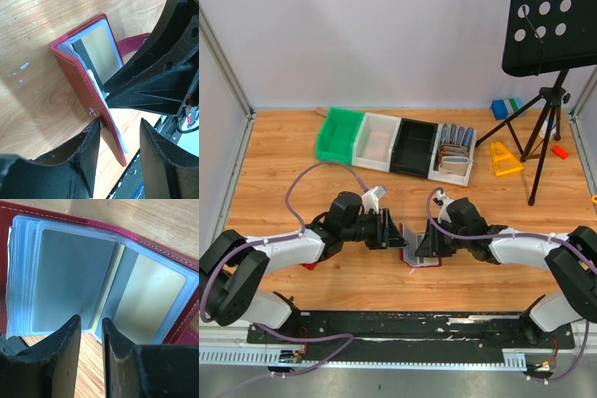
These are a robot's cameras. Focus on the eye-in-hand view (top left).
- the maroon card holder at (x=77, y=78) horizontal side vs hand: left
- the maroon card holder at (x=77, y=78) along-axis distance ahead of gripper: 2.8 centimeters
